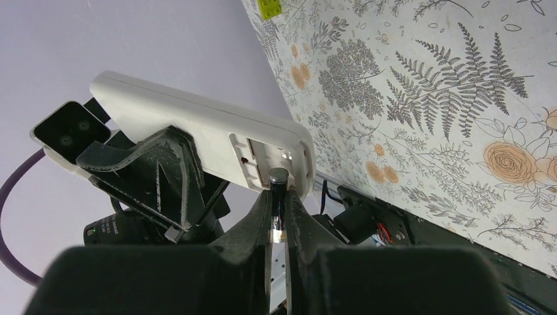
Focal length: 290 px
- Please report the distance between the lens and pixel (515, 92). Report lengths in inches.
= 7.9
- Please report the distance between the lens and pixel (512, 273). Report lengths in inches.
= 11.3
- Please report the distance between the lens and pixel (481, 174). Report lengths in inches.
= 10.3
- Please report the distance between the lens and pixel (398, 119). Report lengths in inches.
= 12.9
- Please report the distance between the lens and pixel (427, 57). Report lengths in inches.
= 9.9
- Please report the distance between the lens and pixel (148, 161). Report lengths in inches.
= 6.9
